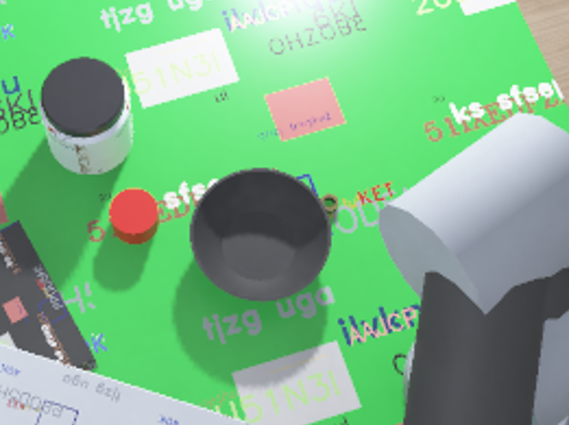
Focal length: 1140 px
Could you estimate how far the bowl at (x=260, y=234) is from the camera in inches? approximately 41.2 inches
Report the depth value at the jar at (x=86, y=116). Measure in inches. approximately 38.5 inches
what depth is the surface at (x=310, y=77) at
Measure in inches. approximately 43.8 inches
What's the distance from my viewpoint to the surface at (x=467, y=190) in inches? approximately 29.9 inches
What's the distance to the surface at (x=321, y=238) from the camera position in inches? approximately 40.4 inches
